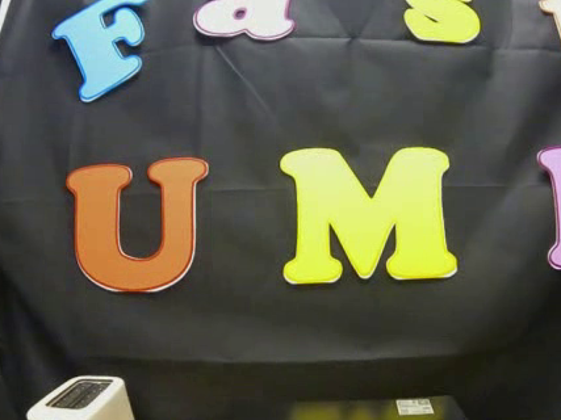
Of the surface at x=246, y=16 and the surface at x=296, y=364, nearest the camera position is the surface at x=296, y=364.
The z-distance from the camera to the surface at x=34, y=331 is 77.5cm.
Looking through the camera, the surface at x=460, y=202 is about 75.8cm away.
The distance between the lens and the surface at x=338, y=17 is 81.4cm.
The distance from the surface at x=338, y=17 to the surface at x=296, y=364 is 80.5cm.
